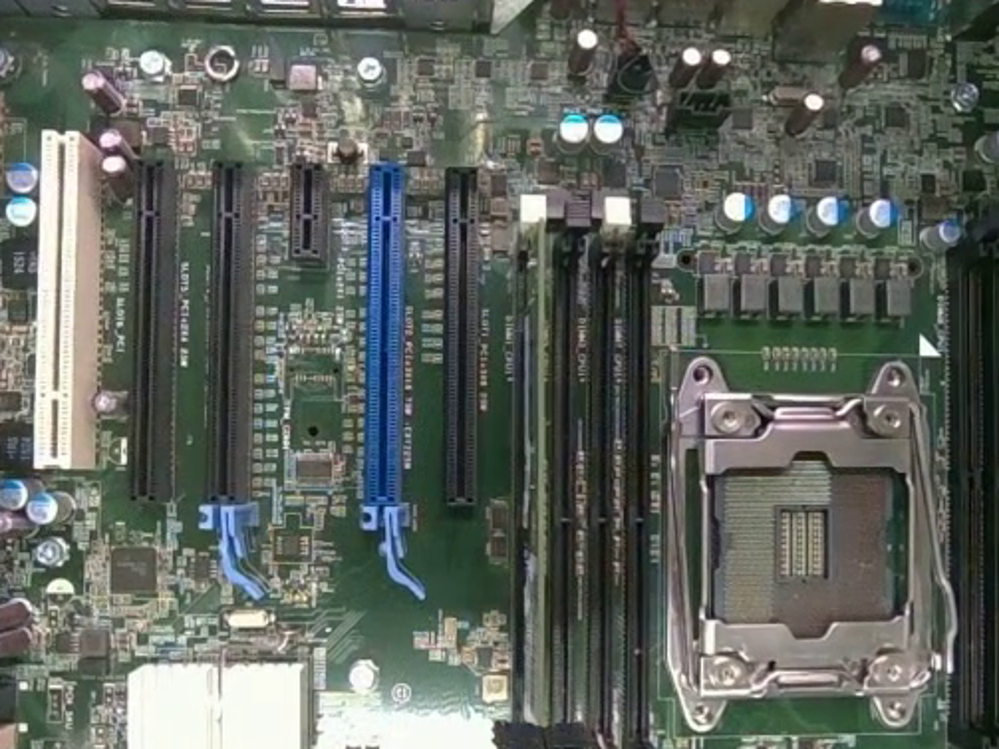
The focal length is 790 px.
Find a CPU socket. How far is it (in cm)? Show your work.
Position in the image: (809, 589)
Endpoints: (807, 397), (810, 697)
Size in pixels = √((810 - 807)² + (697 - 397)²) = 300 px
Actual size ≈ 8.3 cm
Distance = focal length · actual size / size in pixels = 790 · 8.3 / 300 = 21.9 cm
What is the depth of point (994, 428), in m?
0.221
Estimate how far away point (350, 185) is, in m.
0.215
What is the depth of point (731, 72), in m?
0.222
